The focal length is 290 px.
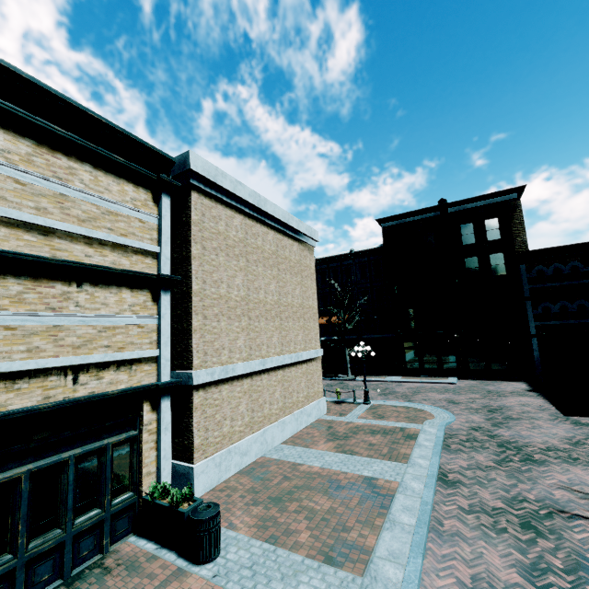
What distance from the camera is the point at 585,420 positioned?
13258 millimetres

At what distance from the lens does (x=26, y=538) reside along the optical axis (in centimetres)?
535

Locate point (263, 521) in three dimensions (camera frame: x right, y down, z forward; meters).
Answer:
(-0.75, 5.52, 7.17)

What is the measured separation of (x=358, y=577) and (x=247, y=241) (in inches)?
405

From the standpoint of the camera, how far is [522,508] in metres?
7.29

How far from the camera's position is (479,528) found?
21.9ft

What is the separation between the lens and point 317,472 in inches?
374

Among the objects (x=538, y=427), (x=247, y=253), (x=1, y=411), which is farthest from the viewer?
(x=538, y=427)

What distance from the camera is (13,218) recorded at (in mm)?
5516

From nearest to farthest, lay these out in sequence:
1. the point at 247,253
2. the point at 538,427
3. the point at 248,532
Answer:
the point at 248,532, the point at 247,253, the point at 538,427

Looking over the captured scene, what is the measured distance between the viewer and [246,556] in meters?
6.03

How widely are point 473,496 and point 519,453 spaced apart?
3.92m

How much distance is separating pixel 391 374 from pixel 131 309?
26.1 m

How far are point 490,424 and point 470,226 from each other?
1809cm

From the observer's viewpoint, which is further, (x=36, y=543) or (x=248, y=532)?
(x=248, y=532)

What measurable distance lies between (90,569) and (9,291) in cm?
575

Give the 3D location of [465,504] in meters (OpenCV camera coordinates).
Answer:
(4.39, 5.40, 7.57)

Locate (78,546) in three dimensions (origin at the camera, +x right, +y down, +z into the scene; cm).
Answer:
(-442, 515, 603)

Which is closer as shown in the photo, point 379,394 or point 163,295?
point 163,295

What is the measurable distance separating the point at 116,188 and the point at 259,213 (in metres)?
6.22

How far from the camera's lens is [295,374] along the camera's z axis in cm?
1411

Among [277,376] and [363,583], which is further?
[277,376]

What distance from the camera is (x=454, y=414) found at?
49.7 ft
